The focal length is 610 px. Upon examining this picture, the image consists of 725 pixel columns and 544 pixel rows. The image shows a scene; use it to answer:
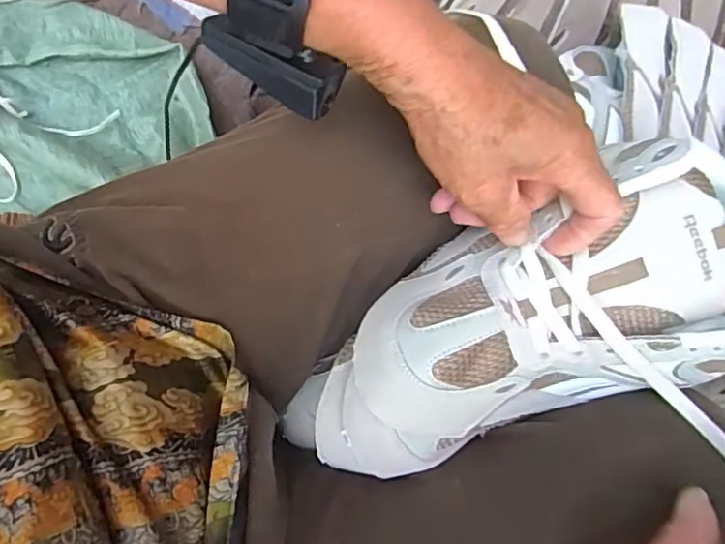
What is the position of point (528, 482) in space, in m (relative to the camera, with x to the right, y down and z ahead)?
(0.091, 0.116, 0.343)

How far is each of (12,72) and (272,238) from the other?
653mm

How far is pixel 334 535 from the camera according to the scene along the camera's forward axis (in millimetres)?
344

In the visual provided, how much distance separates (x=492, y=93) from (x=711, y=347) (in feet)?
0.567

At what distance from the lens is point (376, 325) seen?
0.338 m

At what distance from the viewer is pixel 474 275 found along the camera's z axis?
1.126 ft

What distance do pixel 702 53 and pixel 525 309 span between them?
0.966 feet

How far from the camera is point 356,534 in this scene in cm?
34.3

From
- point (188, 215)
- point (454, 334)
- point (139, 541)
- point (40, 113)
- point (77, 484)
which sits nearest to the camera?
point (77, 484)

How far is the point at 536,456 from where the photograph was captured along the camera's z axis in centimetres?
35.0

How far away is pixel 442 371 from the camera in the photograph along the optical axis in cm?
31.8

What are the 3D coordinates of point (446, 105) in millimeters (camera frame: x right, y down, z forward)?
(35, -69, 255)

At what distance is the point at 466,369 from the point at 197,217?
175 millimetres

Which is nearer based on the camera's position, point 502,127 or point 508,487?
point 502,127

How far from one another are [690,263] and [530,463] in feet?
0.446

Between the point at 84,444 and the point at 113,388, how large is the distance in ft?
0.101

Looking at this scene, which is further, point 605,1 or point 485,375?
point 605,1

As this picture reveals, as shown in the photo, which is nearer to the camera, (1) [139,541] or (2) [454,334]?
(1) [139,541]

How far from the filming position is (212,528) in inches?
11.77

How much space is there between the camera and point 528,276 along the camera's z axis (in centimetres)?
32.8

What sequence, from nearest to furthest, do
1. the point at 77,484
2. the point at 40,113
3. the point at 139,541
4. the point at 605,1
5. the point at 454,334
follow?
the point at 77,484
the point at 139,541
the point at 454,334
the point at 605,1
the point at 40,113

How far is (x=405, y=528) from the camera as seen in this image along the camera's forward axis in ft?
1.117

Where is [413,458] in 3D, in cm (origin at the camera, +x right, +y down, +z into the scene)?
(2.9, 10.6, 34.9)
